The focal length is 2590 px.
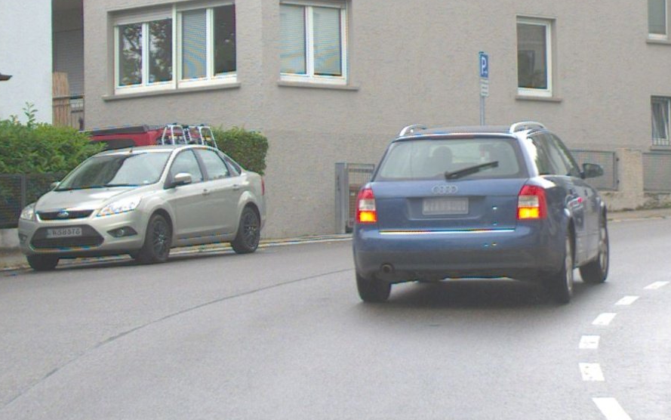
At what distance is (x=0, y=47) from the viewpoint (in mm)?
38695

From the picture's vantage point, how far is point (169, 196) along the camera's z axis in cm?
3143

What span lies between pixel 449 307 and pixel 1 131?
56.4ft

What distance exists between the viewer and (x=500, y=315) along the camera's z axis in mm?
19620

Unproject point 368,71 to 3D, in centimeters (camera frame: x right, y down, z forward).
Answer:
(60, -249, 4682)

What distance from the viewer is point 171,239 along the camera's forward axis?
3152cm

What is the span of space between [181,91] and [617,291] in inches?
1029

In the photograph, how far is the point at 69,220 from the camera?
31299 millimetres

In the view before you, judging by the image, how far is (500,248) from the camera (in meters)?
19.6

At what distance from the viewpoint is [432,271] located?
1975cm

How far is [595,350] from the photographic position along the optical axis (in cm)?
1664

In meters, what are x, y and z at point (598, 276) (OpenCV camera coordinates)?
(2.32, 0.58, 22.78)

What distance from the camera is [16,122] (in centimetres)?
3749

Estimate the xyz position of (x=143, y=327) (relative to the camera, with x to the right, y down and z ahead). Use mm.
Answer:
(-1375, 836, 18607)

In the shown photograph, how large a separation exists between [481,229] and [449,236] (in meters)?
0.26
